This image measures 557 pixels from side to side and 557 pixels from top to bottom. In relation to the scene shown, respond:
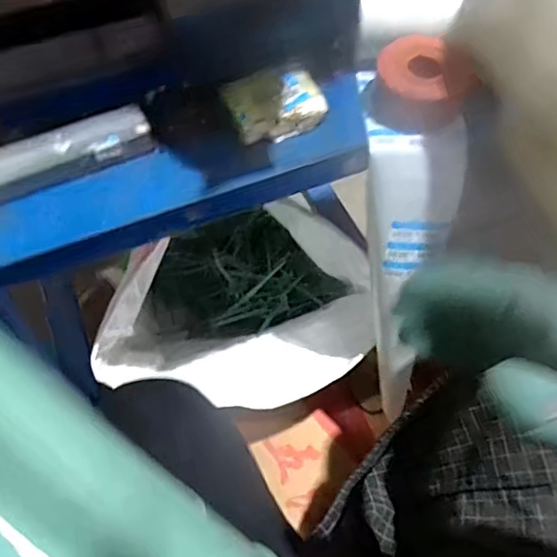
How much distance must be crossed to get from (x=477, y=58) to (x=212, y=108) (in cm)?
29.5

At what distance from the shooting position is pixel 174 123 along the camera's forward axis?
0.588 meters

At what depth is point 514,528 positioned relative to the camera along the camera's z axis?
17.70 inches

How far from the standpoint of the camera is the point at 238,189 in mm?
568

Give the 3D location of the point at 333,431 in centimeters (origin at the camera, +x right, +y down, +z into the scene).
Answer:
(9.5, 26.6, 93.8)

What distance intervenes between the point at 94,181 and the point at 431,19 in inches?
16.78

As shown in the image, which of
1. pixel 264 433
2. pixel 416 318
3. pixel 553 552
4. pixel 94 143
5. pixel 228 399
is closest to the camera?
pixel 416 318

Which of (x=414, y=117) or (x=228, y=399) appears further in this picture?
(x=228, y=399)

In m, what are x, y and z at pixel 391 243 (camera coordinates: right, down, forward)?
(0.132, -0.041, 0.630)

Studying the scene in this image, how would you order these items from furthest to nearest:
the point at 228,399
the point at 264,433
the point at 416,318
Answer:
the point at 264,433, the point at 228,399, the point at 416,318

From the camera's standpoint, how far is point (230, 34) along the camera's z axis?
0.578 m

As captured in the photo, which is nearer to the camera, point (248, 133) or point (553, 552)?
point (553, 552)

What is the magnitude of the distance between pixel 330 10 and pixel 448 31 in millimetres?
143

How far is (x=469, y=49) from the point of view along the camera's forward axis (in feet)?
1.948

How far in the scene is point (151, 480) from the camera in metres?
0.269

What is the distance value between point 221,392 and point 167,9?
0.516 meters

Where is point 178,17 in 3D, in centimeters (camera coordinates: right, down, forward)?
(-10.5, -27.4, 56.8)

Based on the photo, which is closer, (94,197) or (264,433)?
(94,197)

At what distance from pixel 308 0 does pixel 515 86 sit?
0.233 m

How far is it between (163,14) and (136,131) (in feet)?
0.433

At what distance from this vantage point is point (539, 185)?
2.292ft

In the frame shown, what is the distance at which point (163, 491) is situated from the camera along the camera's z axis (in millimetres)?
274

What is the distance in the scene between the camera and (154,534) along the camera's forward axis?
252 mm
